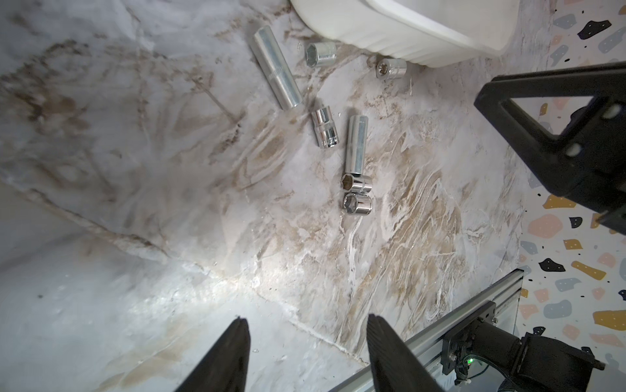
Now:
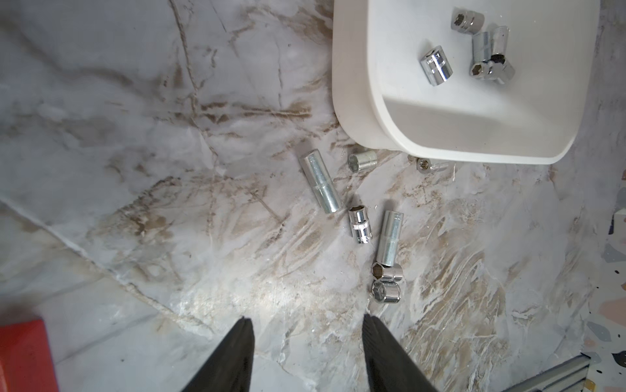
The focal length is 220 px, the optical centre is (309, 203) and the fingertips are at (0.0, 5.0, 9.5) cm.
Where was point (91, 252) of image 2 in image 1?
out of view
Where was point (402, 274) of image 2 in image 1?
[371, 188]
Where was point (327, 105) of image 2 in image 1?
out of view
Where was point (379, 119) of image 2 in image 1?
out of view
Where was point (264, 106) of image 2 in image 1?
out of view
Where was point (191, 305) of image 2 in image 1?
[133, 221]
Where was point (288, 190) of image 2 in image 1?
[240, 83]
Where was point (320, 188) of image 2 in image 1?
[276, 77]
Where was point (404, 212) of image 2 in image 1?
[368, 123]
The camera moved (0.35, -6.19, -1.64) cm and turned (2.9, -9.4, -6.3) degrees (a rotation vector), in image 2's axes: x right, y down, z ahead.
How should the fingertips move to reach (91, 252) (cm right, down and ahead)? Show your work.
Same point in image 1: out of view, so can't triangulate
Depth ~ 13.2 cm
Right of the camera ~ -13.1 cm
Down from the camera ~ 2.7 cm
From the fingertips = (right, down, depth) - fingertips = (-13.1, 2.7, 13.2) - (0.0, 5.0, 9.5) = (-13.1, -2.3, 3.7) cm
Would closing now pinch that exact spot? no
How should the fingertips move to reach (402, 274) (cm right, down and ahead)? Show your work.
Same point in image 1: (371, 188)
Lens distortion: small, but non-square pixels can throw off triangulation
Depth ~ 21.3 cm
Right of the camera ~ 9.0 cm
Down from the camera ~ 6.4 cm
From the fingertips = (right, down, depth) - fingertips = (9.0, 6.4, 21.3) - (0.0, 5.0, 9.5) = (9.0, 1.4, 11.8) cm
Would closing now pinch that exact spot? no
